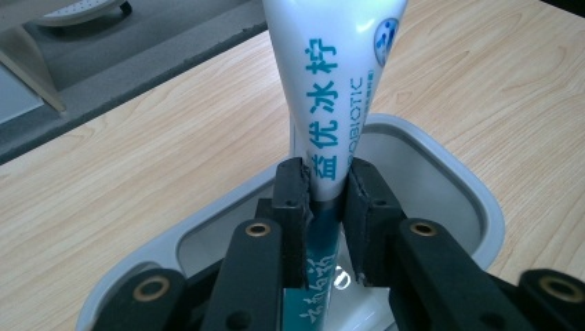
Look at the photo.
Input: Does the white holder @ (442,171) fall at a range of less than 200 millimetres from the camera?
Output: Yes.
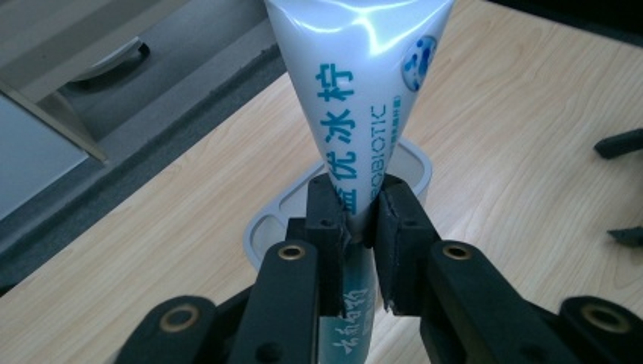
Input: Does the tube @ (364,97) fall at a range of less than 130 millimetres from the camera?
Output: Yes.
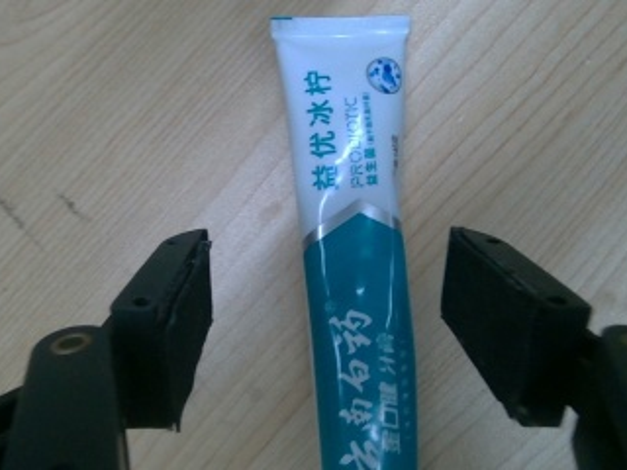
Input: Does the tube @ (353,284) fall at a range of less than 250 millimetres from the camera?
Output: Yes.
